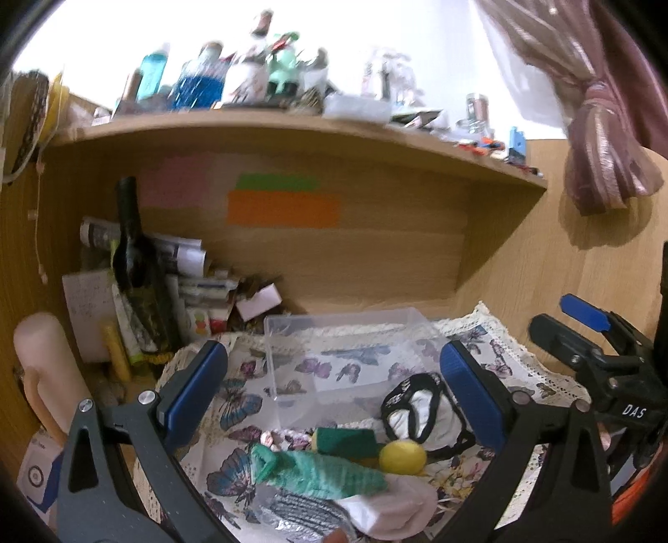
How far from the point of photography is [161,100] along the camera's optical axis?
0.198m

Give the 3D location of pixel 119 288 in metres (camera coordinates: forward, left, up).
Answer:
(0.229, 0.257, -0.022)

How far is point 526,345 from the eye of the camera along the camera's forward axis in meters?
0.370

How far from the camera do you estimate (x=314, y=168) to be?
16.95 inches

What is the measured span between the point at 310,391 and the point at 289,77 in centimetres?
45.5

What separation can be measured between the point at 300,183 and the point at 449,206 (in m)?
0.330

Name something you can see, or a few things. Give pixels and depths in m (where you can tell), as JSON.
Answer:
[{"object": "dark bottle", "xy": [133, 267], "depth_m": 0.235}, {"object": "pale pink cylinder", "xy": [46, 368]}, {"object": "green sponge", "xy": [346, 443], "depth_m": 0.220}, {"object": "butterfly-print cloth", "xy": [242, 401], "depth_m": 0.293}, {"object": "clear plastic box", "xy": [346, 347]}, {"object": "pale sock", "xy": [392, 510]}]

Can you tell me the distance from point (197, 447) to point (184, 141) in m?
0.372

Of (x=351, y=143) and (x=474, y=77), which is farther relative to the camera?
(x=474, y=77)

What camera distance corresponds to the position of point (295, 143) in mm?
305

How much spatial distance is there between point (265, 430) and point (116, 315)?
262 millimetres

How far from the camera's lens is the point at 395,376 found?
36.8cm

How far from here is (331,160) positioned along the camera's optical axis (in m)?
0.432

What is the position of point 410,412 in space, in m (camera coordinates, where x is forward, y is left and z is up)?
(0.243, -0.086, -0.157)

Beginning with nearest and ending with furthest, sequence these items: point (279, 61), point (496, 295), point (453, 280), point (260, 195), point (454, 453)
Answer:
point (454, 453) < point (279, 61) < point (260, 195) < point (496, 295) < point (453, 280)

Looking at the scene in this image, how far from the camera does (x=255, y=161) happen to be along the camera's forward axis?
0.398 metres

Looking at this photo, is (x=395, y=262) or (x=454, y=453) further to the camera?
(x=395, y=262)

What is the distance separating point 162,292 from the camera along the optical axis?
0.899ft
